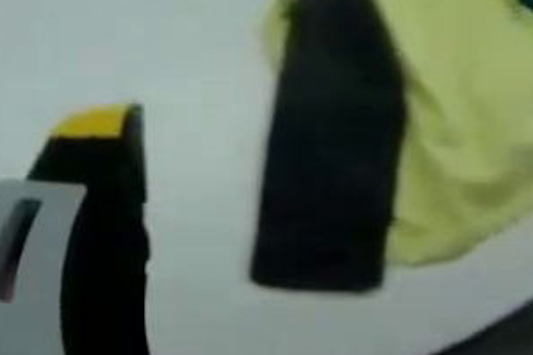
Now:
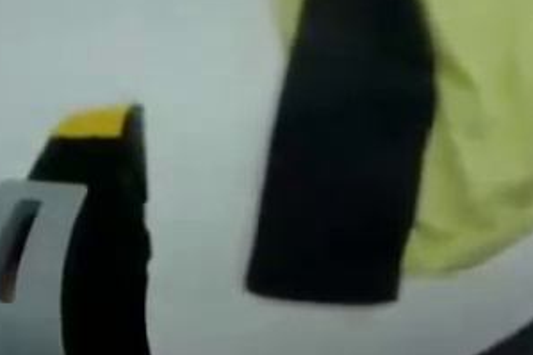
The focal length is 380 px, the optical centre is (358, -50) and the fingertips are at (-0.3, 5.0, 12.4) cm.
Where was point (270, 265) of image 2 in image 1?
[269, 256]
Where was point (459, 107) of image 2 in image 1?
[428, 120]
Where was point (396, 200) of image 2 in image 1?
[376, 199]
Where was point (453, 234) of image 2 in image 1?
[428, 230]
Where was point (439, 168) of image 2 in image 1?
[413, 172]
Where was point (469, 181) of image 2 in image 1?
[441, 183]
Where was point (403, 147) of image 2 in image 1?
[380, 153]
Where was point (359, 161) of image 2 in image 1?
[342, 165]
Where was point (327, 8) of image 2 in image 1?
[309, 41]
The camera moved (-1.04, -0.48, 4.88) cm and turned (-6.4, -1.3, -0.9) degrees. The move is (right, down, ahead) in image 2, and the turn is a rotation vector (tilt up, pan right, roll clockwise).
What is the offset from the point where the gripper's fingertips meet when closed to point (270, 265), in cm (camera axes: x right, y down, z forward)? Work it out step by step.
Match in image 1: (269, 256)
Lens distortion: too large to triangulate
Estimated depth ≈ 15.1 cm
Right of the camera ≈ -4.9 cm
Down from the camera ≈ 17.4 cm
Offset = (right, down, depth) - fingertips = (-4.9, 17.4, 15.1) - (-0.3, 5.0, 12.4) = (-4.6, 12.4, 2.7) cm
Is that point where the fingertips would close? no
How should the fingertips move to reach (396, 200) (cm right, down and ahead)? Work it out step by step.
Match in image 1: (376, 199)
Lens distortion: significant, but it mostly cancels in the depth
With the camera's turn undone = (376, 199) rotated by (6.4, 1.3, 0.9) degrees = (380, 143)
Disparity in y = 143 - 200 = -57 px
Pixels from centre = 143 - (-50) = 193 px
Depth = (focal length * move down - pixels from centre * move ahead) / disparity = (380 * (-0.48) - 193 * 4.88) / (-57) = (-182.4 - 941.84) / (-57) = -1124.24 / (-57) = 19.7 cm
Right of the camera ≈ 2.3 cm
Down from the camera ≈ 15.5 cm
Offset = (right, down, depth) - fingertips = (2.3, 15.5, 19.7) - (-0.3, 5.0, 12.4) = (2.6, 10.5, 7.3) cm
Is that point where the fingertips would close? no
